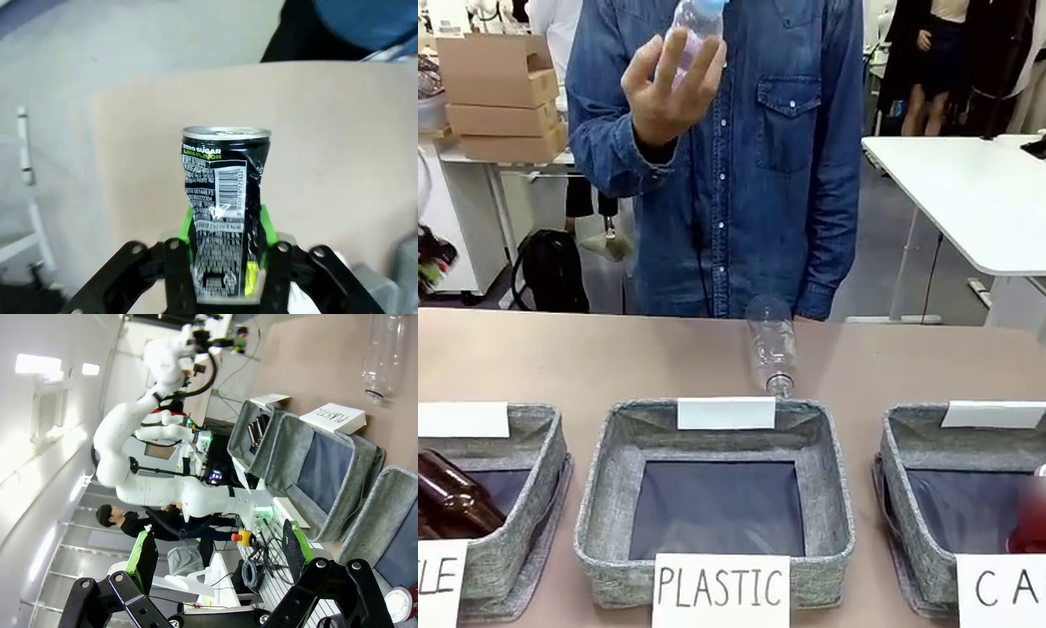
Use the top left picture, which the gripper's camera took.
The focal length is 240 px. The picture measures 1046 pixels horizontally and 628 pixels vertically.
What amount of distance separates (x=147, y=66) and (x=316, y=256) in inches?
50.93

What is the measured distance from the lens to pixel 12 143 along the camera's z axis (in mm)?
1177

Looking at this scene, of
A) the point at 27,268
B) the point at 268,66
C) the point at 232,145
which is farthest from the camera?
the point at 27,268

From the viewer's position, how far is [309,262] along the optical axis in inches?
3.84

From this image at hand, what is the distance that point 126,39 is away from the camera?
3.951 feet

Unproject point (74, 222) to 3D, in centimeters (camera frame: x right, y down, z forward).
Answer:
(-79.4, 36.6, 120.7)

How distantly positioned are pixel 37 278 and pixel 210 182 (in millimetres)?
1705

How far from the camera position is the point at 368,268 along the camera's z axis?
328 millimetres

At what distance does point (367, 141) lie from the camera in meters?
0.332

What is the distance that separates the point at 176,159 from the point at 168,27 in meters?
1.169

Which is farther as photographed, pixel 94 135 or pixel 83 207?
pixel 83 207

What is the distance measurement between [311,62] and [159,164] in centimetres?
27.7

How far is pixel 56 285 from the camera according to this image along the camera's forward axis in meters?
1.208

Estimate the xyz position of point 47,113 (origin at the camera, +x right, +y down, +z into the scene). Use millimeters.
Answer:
(-990, -288, 1202)

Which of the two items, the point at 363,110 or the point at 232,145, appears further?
the point at 363,110

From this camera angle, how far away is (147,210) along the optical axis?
13.12 inches

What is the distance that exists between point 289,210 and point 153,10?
54.20 inches

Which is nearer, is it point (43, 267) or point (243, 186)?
point (243, 186)

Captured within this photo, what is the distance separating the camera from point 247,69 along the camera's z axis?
323mm

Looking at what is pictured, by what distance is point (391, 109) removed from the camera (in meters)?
0.329

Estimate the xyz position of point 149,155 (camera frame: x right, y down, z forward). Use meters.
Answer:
(-0.085, -0.007, 0.330)

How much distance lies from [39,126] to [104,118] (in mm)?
1271

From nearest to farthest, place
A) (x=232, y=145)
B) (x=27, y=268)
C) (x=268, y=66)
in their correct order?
1. (x=232, y=145)
2. (x=268, y=66)
3. (x=27, y=268)
